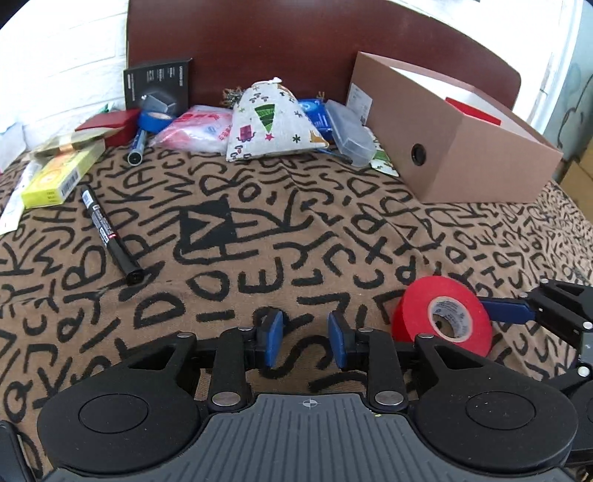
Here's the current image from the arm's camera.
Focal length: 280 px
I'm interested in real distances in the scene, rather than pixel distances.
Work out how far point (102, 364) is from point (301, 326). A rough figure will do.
Straight line: 13 centimeters.

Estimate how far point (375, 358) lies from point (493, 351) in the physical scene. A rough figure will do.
Somewhere around 16 centimeters.

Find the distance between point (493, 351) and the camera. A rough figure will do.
The camera is 17 centimeters from point (493, 351).

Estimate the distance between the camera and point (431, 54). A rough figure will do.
Maybe 40 centimeters.

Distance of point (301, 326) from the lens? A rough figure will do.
It's 17 centimeters away.

